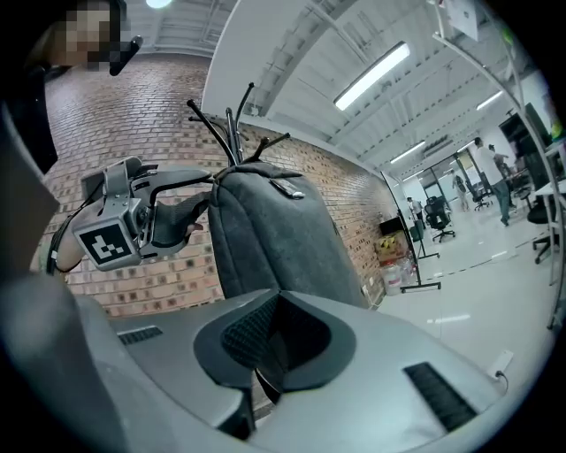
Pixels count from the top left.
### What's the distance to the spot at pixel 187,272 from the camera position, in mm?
569 mm

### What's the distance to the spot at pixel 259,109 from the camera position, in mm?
1313 mm

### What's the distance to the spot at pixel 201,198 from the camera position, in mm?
175 mm

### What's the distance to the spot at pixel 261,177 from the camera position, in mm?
233 mm

